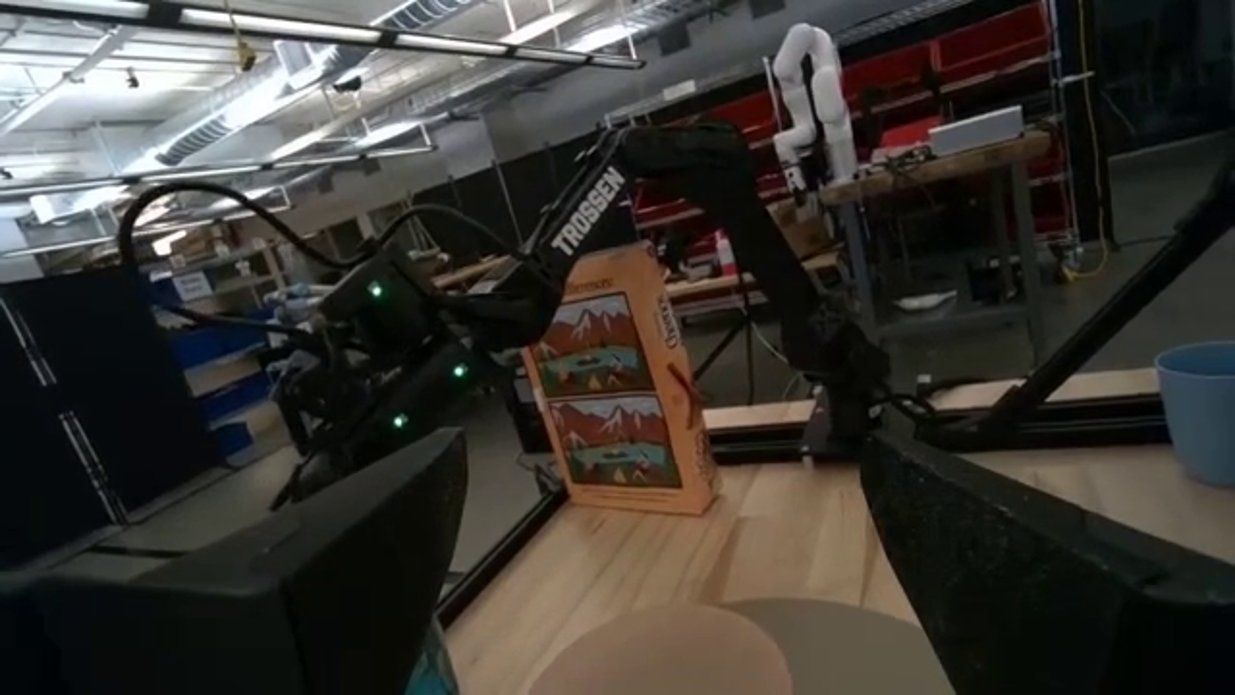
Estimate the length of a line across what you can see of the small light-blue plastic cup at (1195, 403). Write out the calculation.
Actual span ~ 11.5 cm
Edges: (1195, 344), (1195, 477)
Span in the image = 477 - 344 = 133 px
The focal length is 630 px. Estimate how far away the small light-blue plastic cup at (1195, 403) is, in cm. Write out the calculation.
Distance = focal length * actual span / span in the image = 630 * 11.5 / 133 = 54.5 cm
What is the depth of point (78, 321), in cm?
419.8
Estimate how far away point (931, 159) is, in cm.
226.8
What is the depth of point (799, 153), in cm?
273.0
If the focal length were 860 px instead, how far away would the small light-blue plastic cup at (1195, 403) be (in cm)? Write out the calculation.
Distance = focal length * actual span / span in the image = 860 * 11.5 / 133 = 74.4 cm
